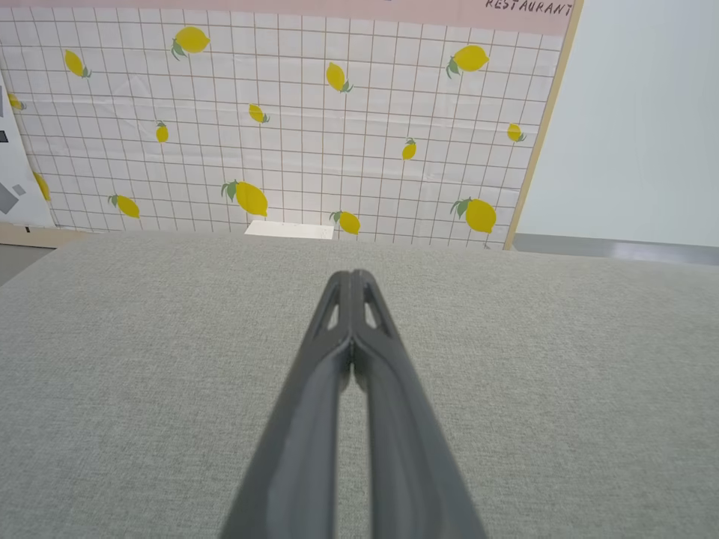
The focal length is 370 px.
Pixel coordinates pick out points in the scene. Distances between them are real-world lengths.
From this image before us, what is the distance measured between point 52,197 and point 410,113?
3.284 ft

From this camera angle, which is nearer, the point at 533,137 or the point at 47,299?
the point at 47,299

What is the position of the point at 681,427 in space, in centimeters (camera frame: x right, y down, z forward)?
(20.9, 10.3, 24.2)

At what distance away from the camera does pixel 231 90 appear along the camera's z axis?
0.80 meters

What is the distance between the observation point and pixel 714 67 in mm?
930

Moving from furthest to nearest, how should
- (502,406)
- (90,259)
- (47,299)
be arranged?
(90,259)
(47,299)
(502,406)

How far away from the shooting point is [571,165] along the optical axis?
1.07 m

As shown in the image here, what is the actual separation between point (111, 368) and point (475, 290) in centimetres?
31.5

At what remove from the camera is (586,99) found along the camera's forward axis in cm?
97.6

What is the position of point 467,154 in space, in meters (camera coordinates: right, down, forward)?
(0.259, -0.279, 0.881)

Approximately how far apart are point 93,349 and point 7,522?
4.72 inches

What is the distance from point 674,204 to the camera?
114.2 centimetres

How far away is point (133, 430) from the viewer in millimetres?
211

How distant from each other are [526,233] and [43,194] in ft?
4.75

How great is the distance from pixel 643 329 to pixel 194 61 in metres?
0.91

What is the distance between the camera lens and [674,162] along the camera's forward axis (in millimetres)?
1069

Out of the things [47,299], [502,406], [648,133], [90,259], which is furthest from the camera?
[648,133]

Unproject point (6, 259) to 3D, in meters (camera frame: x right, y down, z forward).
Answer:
(-1.054, -0.028, 0.992)

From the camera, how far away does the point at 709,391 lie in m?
0.27

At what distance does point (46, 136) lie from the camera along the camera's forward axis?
0.85 metres

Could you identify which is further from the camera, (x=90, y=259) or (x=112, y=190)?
(x=112, y=190)

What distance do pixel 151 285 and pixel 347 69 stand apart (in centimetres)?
65.9

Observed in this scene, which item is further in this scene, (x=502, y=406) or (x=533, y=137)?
(x=533, y=137)
